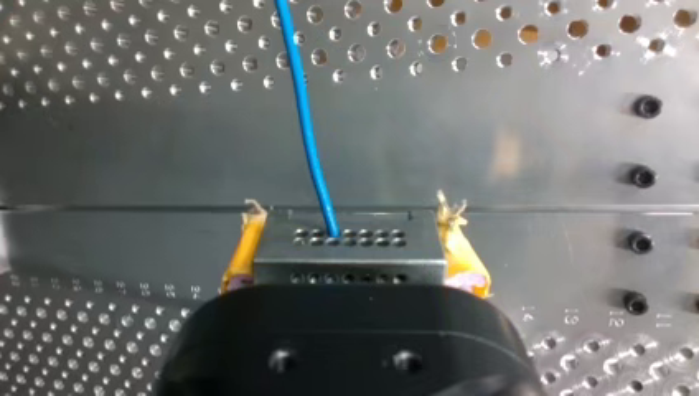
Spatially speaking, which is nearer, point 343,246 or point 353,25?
point 343,246

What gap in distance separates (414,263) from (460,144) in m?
0.146

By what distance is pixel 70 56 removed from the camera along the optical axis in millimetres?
301

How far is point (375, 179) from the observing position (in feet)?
0.851

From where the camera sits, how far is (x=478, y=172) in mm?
242

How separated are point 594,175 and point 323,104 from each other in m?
0.135

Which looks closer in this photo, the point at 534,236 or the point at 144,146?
the point at 534,236

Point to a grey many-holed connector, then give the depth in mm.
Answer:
(350, 253), 111 mm

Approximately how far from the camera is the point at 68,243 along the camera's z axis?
0.341 meters

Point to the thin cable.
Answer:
[305, 124]

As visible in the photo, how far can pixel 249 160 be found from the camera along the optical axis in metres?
0.280

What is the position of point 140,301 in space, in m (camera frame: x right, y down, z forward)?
(-0.139, 0.065, 0.333)

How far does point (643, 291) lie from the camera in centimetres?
23.2

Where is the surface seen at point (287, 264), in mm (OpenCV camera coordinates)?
(-13, 13, 109)

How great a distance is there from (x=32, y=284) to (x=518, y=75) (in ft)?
1.176

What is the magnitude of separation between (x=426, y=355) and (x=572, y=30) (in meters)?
0.192

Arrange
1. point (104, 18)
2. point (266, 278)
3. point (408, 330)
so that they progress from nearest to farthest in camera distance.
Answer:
point (408, 330) < point (266, 278) < point (104, 18)

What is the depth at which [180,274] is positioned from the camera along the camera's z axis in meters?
0.317

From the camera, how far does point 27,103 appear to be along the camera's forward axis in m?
0.321
